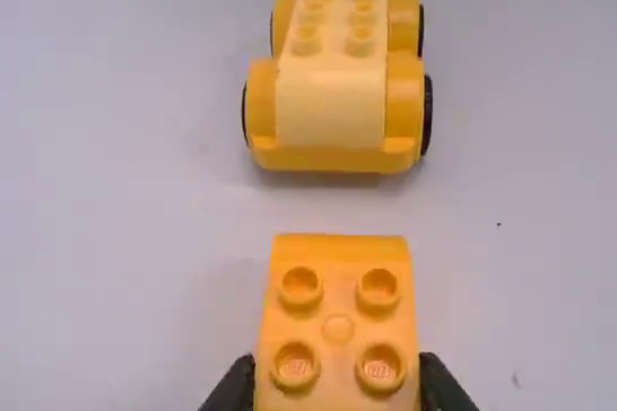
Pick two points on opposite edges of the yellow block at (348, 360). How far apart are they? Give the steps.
Actual span ≈ 3.2 cm
Edges: (257, 360), (417, 360)
Span in pixels = 417 − 257 = 160 px
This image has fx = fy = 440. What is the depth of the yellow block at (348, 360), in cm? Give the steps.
Distance from the camera = focal length × actual span / span in pixels = 440 × 3.2 / 160 = 8.8 cm
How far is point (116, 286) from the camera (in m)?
0.131
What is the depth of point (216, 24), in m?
0.220
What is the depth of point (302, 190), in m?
0.151
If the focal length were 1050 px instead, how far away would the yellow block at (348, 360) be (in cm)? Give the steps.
Distance from the camera = focal length × actual span / span in pixels = 1050 × 3.2 / 160 = 21.0 cm
